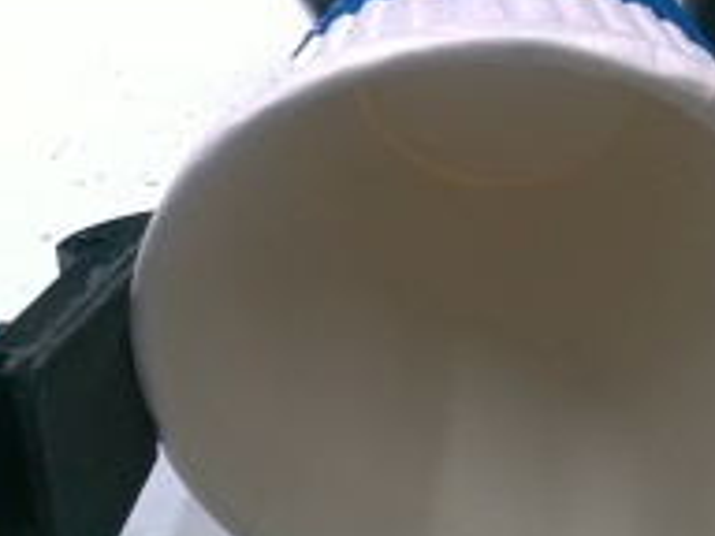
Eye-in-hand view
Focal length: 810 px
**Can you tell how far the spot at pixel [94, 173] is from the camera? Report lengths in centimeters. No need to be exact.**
31 cm.

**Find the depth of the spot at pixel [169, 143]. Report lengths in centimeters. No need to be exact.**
32 cm.

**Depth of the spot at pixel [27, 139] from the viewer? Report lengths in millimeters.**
328 mm.

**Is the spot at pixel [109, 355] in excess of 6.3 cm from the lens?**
Yes.

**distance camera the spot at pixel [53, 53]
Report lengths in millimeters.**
371 mm.

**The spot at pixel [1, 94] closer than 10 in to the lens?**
No.

